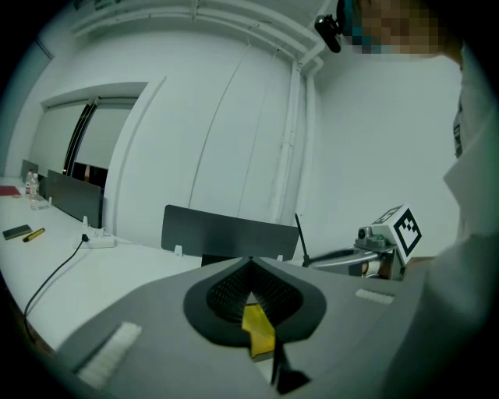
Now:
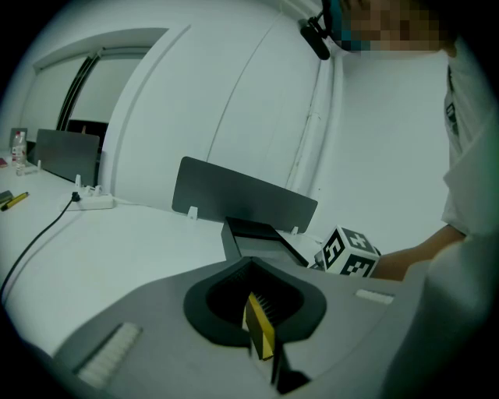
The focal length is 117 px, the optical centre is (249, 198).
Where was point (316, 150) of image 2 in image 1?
[295, 176]
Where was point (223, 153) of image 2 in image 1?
[203, 195]
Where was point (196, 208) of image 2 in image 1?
[180, 246]
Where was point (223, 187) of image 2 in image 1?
[202, 227]
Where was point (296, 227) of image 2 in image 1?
[281, 256]
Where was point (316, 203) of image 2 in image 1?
[298, 229]
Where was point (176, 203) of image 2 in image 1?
[164, 242]
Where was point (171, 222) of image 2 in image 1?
[160, 259]
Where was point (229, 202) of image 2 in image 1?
[209, 239]
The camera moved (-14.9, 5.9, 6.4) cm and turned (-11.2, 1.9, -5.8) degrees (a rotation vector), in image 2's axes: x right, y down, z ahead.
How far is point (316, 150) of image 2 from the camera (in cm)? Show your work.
In image 1: (295, 176)
Lens distortion: too large to triangulate
Depth ~ 76.9 cm
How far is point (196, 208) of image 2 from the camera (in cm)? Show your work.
In image 1: (180, 246)
Lens distortion: too large to triangulate
Depth ~ 48.1 cm
